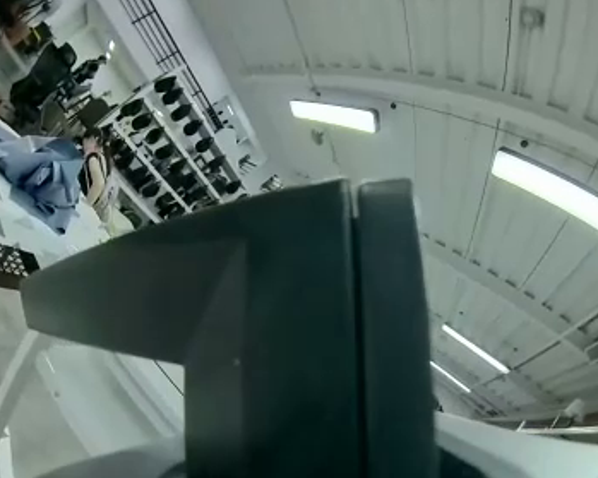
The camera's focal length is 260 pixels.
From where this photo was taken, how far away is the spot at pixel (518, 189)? 1.63 m
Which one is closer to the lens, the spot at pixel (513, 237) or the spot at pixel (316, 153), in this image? the spot at pixel (513, 237)
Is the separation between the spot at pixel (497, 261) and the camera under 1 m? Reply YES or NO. NO
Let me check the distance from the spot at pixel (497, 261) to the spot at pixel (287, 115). 3.25 m
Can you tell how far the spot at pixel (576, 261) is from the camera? 1.44 m
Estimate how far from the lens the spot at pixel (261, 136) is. 4.07 m
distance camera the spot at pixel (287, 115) 3.60 m
